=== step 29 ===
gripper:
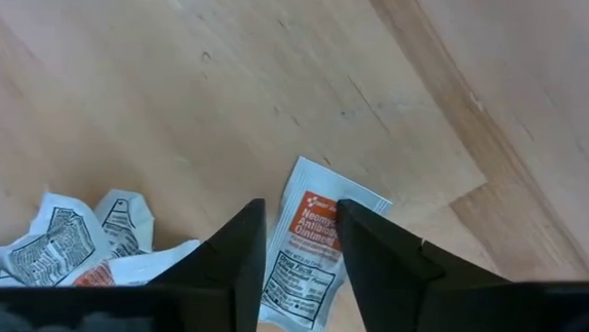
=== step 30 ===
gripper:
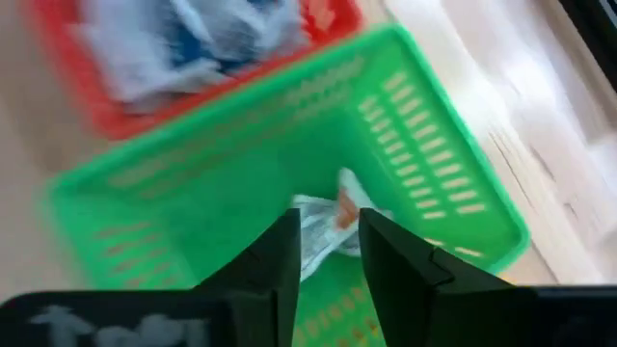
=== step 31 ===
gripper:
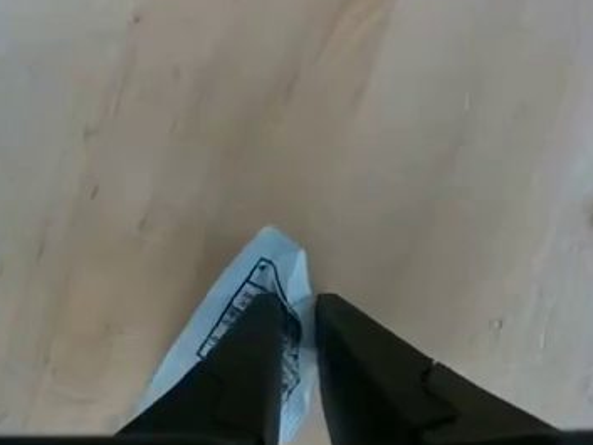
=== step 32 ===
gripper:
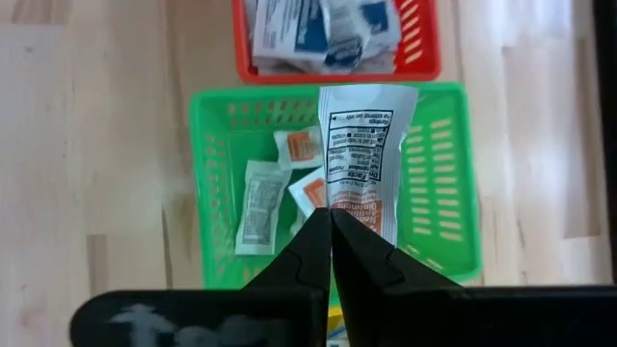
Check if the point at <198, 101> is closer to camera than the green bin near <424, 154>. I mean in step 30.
yep

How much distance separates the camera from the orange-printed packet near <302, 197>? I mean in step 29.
0.087 meters

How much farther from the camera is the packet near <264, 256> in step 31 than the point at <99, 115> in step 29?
0.031 meters

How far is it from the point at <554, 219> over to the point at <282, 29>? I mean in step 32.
0.267 meters

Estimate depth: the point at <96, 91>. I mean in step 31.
0.103 meters

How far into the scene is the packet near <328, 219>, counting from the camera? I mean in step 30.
0.164 meters

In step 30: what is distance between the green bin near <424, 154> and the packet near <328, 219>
0.059 meters

